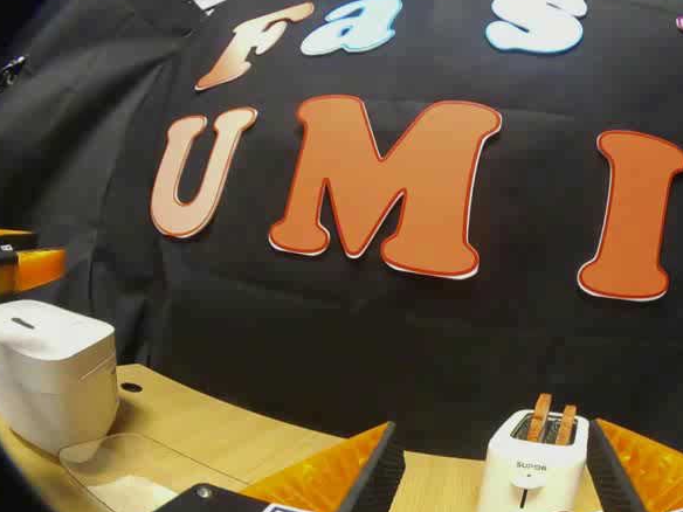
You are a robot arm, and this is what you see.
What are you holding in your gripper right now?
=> I'm not holding anything; there is nothing between the orange fingers.
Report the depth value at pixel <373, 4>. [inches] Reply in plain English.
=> It's roughly 27.4 in from the lens.
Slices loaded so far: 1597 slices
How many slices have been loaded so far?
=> So far, 1597 slices have been loaded.
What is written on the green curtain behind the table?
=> The curtain is black, not green.
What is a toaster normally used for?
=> It is used to brown slices of bread with heat.
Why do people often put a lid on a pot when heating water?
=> A lid keeps heat in, so the water boils sooner.
